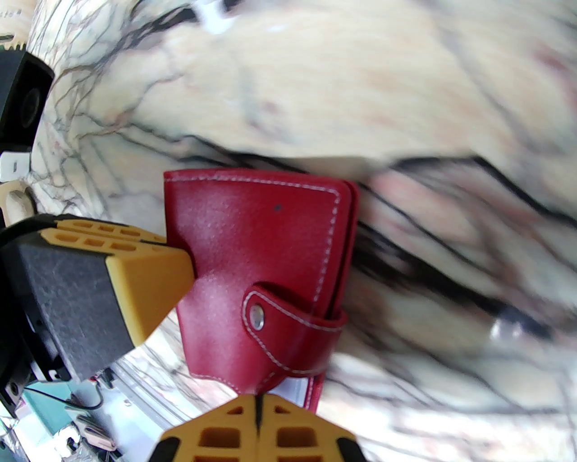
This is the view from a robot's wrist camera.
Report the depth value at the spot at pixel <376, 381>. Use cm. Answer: 10.3 cm.
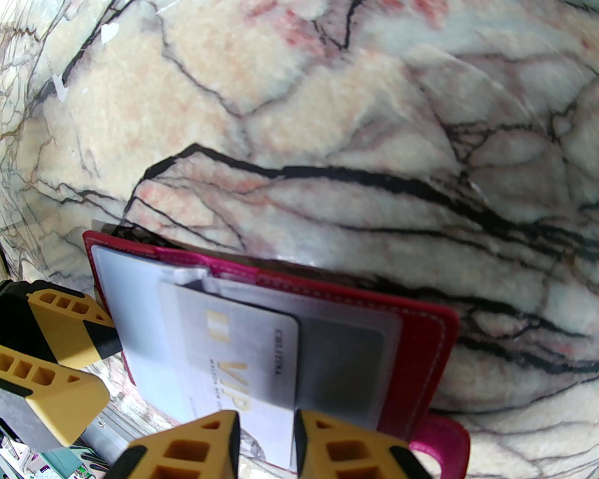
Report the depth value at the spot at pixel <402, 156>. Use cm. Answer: 6.4 cm.
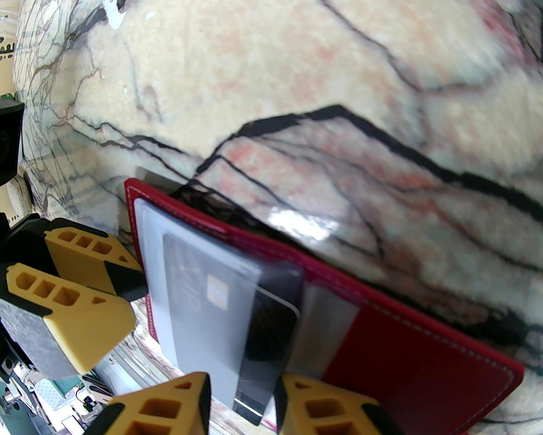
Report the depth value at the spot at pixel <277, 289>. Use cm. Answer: 7.4 cm.
